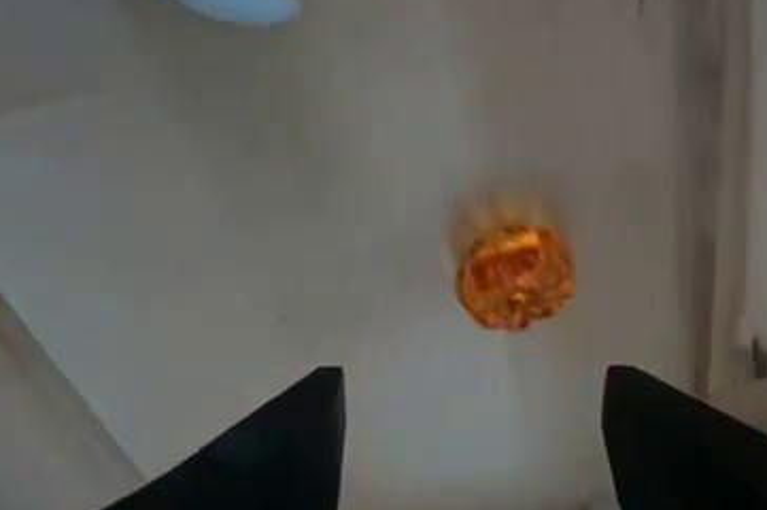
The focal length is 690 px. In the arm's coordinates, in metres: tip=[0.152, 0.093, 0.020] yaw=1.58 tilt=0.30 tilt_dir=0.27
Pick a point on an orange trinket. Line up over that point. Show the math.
Orange trinket: pixel (517, 277)
Going straight down, the gripper lands at: (456, 267)
Gap right in the picture: about 0.012 m
Gap up in the picture: about -0.002 m
Picture right, in the arm's axes = (cos(yaw), sin(yaw)) = (cos(1.58), sin(1.58)) = (-0.009, 1.000)
Picture up, in the arm's axes = (-sin(yaw), cos(yaw)) = (-1.000, -0.009)
Move = gap right * picture right + gap up * picture up = 0.012 * (-0.009, 1.000) + (-0.002) * (-1.000, -0.009) = (0.002, 0.012) m
Target = tip + move = (0.152, 0.093) + (0.002, 0.012) = (0.154, 0.105) m
Length of the move = sqrt(0.002^2 + 0.012^2) = 0.012 m
Lined up before the move (within 0.02 m)? 0.012 < 0.02, so yes
